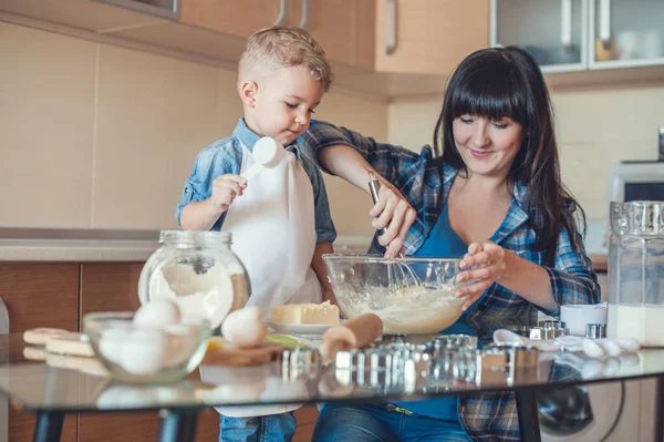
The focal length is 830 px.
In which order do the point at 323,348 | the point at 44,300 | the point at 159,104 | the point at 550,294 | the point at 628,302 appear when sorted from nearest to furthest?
the point at 323,348, the point at 628,302, the point at 550,294, the point at 44,300, the point at 159,104

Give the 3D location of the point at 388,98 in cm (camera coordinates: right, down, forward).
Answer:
(25, -54, 368)

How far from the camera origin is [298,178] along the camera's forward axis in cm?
143

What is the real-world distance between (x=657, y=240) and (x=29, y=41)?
6.12 feet

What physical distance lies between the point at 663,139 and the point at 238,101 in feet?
5.02

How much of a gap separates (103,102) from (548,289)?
5.33ft

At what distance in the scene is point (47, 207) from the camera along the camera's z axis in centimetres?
236

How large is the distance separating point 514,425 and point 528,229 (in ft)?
1.65

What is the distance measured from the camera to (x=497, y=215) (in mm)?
1653

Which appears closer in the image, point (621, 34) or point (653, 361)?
point (653, 361)

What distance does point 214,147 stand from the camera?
1.37 meters

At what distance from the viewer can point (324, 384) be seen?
682 mm

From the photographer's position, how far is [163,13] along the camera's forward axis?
2268 mm

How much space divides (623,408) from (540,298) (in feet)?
3.86

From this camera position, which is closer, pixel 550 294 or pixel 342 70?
pixel 550 294

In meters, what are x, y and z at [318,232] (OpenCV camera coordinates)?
(-0.02, 0.02, 1.48)

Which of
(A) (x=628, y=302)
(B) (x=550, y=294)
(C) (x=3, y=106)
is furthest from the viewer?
(C) (x=3, y=106)

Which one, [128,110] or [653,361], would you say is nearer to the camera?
[653,361]

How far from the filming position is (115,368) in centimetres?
67

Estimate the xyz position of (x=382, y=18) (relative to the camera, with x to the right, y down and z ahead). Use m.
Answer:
(0.19, -0.77, 3.17)

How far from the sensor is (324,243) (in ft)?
4.90

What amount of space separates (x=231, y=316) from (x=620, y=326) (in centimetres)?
50

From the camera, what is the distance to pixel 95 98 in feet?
8.15
